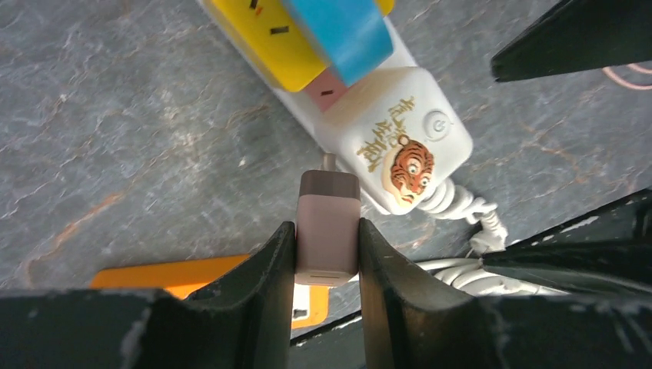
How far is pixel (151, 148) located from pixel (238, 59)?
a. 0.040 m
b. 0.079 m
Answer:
b
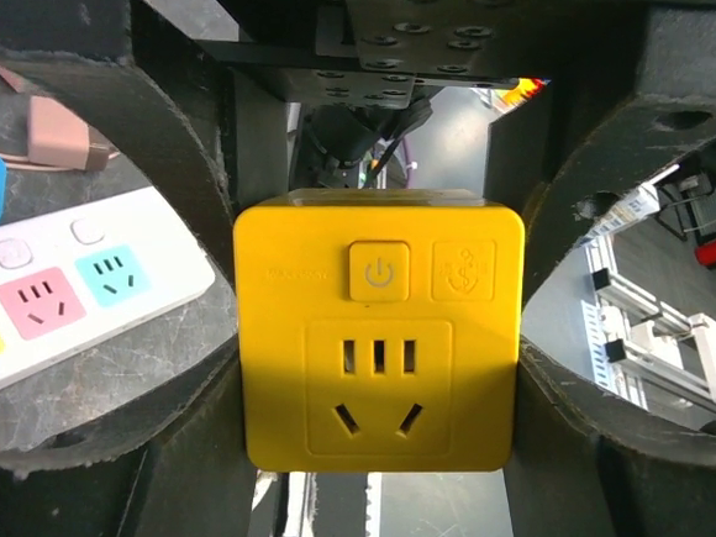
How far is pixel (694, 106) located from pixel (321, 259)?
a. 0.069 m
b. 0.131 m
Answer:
a
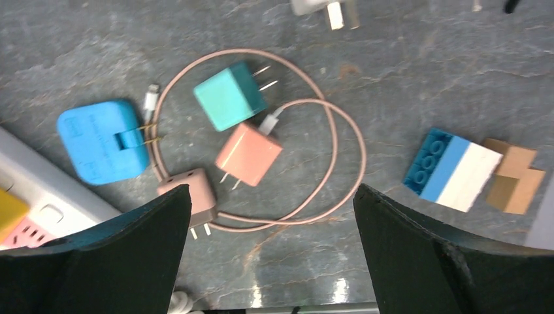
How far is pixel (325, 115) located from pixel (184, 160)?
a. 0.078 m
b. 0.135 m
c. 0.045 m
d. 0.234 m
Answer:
b
